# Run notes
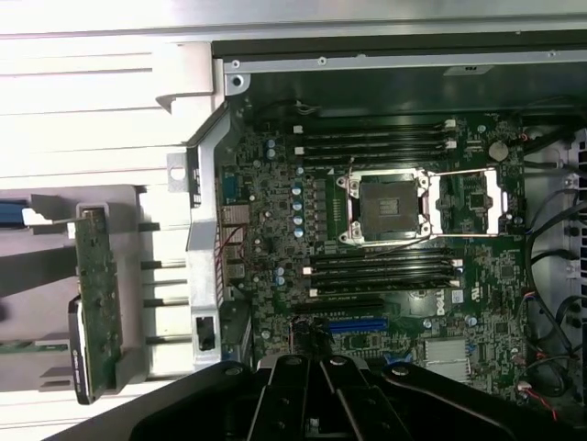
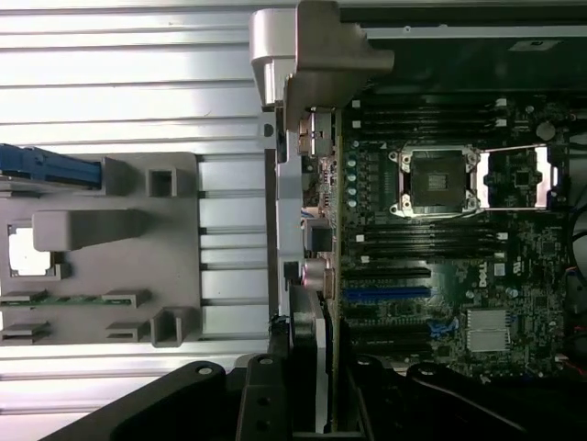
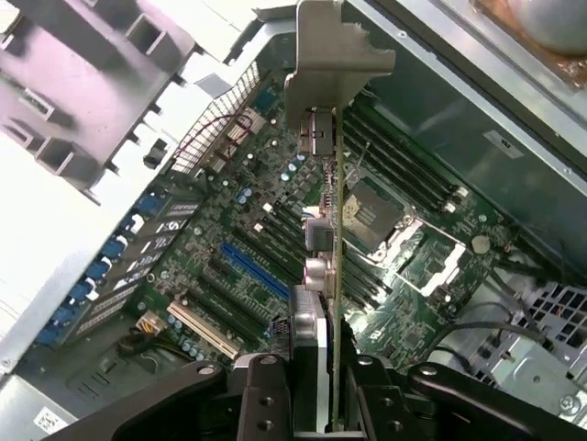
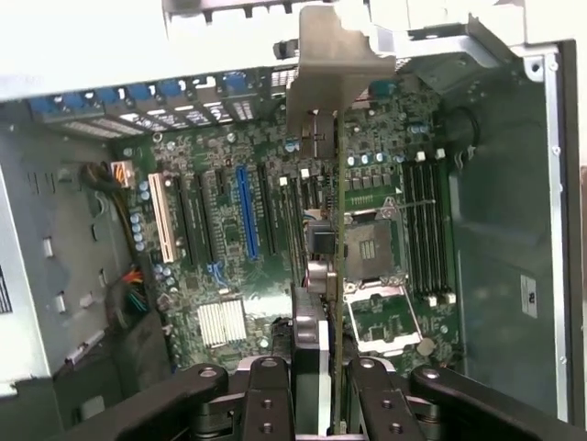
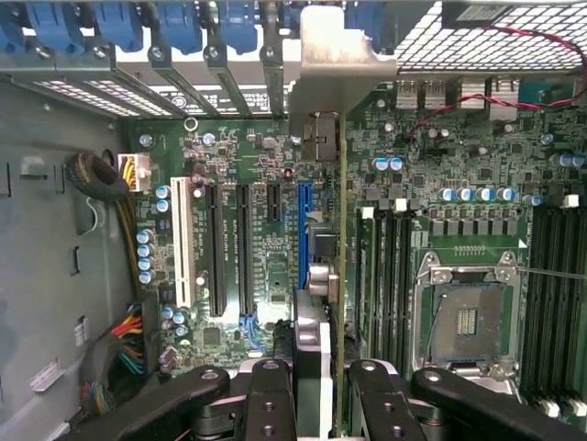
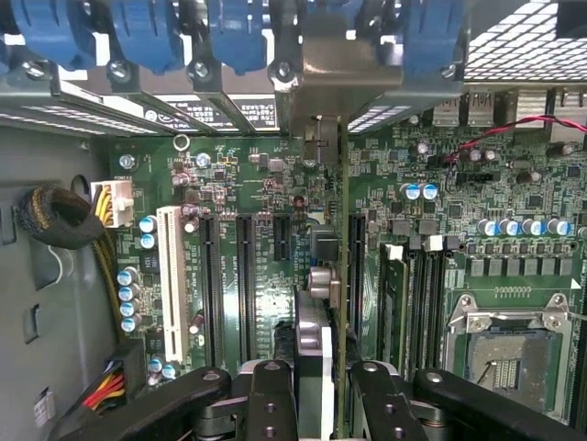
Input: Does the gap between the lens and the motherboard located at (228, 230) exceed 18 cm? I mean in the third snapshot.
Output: yes
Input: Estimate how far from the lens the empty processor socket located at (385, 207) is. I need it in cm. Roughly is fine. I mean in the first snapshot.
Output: 36
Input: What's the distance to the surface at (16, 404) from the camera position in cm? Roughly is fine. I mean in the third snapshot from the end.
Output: 22
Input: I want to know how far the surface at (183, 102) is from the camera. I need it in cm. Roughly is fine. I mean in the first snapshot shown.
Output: 21
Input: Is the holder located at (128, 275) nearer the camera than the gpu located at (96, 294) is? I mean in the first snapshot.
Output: no
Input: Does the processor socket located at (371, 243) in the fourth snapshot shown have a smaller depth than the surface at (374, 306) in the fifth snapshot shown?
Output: no
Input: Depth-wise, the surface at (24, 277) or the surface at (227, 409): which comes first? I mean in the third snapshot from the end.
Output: surface at (227, 409)
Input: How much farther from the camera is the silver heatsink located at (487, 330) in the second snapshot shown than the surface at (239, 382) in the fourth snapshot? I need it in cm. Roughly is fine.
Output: 28
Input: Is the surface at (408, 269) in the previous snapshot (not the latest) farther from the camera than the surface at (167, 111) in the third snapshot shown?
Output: no
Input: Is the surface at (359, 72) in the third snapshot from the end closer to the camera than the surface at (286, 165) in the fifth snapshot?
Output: yes
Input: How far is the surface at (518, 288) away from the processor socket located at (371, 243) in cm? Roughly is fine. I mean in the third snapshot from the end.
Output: 14
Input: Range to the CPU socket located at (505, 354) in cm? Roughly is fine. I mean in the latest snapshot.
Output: 21
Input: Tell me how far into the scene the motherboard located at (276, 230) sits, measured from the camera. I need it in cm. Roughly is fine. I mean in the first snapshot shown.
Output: 36
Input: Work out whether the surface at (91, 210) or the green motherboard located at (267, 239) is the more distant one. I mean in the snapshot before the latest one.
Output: green motherboard located at (267, 239)
